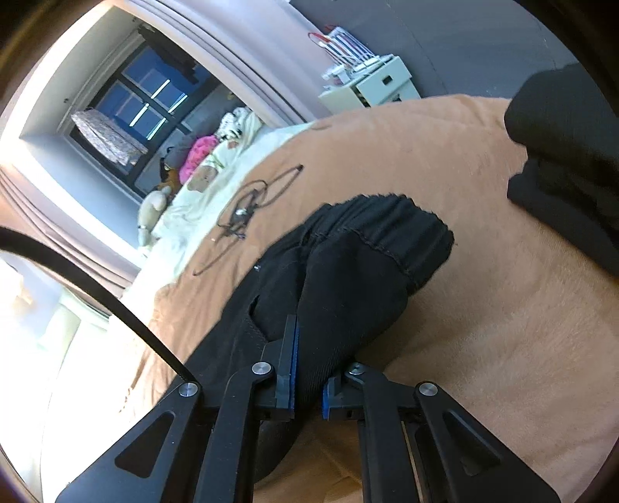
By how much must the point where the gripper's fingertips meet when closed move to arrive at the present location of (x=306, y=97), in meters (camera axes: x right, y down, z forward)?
(-0.017, -1.017, 1.085)

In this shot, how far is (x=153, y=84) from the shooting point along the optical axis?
149.5 cm

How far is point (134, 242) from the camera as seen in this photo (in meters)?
1.36

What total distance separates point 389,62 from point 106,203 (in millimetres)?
2032

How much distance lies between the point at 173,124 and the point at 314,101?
1.44 meters

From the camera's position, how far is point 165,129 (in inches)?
69.16

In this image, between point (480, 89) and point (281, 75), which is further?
point (281, 75)

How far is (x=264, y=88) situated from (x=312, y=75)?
12.12 inches

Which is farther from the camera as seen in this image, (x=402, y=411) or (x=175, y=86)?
(x=175, y=86)

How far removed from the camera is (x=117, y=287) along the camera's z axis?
134.2cm

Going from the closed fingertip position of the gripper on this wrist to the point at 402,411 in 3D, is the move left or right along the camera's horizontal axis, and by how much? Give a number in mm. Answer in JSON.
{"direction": "right", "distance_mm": 26}

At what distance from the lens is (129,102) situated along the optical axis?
1.48 meters

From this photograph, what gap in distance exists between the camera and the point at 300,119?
126.4 centimetres

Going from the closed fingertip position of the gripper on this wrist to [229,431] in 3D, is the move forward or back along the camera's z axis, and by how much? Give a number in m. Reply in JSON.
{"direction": "back", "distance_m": 0.083}

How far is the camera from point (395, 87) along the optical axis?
1012 millimetres

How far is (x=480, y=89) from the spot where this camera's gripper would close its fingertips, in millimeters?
1384

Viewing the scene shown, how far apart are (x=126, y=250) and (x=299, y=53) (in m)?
1.69

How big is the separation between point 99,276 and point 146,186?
3.531 ft

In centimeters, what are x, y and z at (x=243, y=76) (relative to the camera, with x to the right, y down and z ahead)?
(-36.8, -105.4, 105.4)

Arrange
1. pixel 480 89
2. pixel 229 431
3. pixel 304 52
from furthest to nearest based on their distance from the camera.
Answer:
pixel 304 52 → pixel 480 89 → pixel 229 431

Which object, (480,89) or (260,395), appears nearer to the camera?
(260,395)

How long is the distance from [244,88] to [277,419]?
4.953 feet

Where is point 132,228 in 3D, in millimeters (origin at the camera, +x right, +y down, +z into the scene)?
(-1247, -248, 1403)

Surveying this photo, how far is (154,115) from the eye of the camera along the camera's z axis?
165.9 centimetres

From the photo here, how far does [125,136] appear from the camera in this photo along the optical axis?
1345mm

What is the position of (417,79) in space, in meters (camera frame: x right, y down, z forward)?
(0.632, -1.078, 1.036)

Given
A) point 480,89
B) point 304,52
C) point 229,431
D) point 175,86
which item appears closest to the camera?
point 229,431
